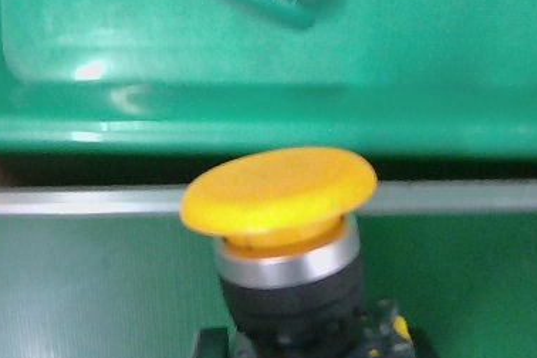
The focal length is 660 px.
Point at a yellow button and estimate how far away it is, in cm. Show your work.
Position in the image: (269, 201)
Endpoints: (182, 210), (374, 189)
Size in the image = √((374 - 182)² + (210 - 189)²) = 193 px
Actual size ≈ 4.0 cm
Distance from the camera = focal length × actual size / size in the image = 660 × 4.0 / 193 = 13.7 cm
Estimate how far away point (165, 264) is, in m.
0.174
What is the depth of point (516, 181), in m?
0.219
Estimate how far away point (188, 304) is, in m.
0.175
